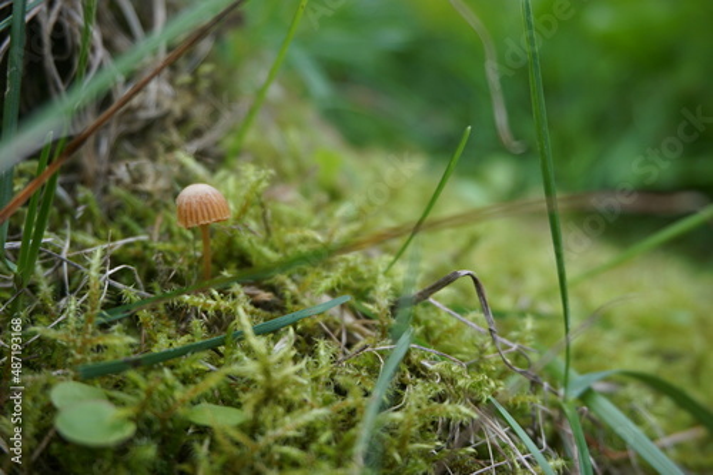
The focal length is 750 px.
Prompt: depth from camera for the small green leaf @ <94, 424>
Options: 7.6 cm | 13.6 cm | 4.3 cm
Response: 13.6 cm

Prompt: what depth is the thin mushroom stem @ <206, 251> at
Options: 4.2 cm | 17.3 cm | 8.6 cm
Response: 17.3 cm

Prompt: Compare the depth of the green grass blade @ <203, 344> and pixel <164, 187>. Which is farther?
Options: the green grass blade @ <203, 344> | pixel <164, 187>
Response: pixel <164, 187>

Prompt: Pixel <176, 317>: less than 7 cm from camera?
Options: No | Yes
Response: No

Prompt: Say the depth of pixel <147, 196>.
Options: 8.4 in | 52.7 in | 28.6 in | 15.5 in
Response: 8.4 in

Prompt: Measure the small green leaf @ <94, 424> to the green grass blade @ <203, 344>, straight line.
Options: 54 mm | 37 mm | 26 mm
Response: 26 mm

